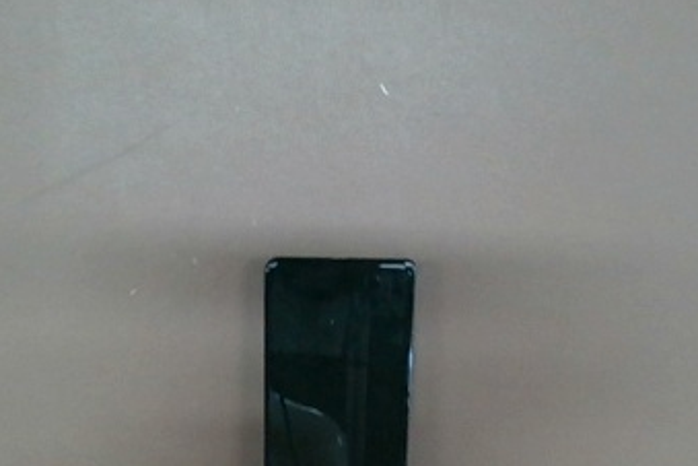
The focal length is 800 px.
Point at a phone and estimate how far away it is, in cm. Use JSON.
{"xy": [336, 310], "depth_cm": 37.3}
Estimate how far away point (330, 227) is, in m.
0.377
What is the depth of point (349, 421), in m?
0.386
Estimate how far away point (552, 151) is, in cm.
37.0
